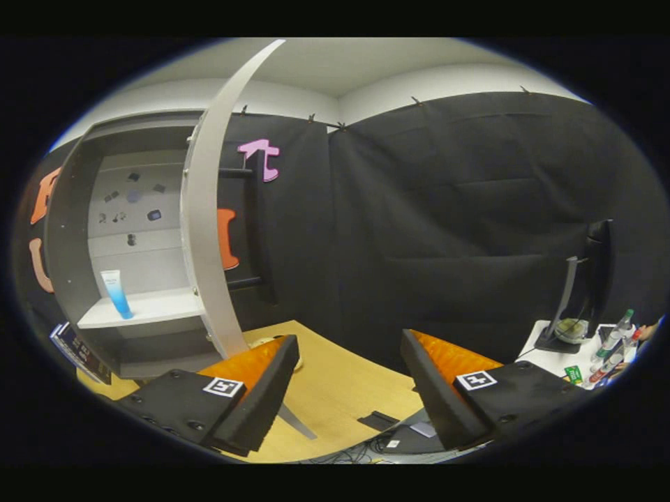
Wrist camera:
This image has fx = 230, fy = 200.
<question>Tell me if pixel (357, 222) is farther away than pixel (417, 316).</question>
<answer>Yes</answer>
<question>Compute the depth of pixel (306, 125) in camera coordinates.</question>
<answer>Approx. 1.27 m</answer>
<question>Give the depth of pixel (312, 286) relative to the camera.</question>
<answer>Approx. 1.25 m</answer>
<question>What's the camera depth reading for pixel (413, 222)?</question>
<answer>Approx. 1.03 m</answer>
